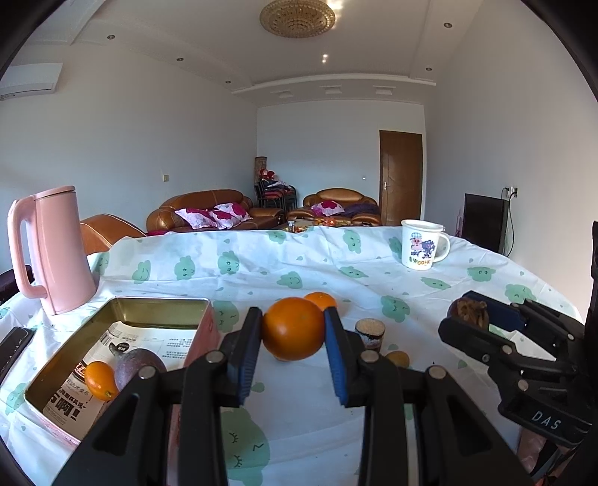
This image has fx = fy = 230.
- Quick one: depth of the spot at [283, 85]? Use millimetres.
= 3281
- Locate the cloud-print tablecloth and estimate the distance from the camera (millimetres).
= [261, 268], 452 millimetres
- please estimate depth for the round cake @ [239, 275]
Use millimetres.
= Not in this picture
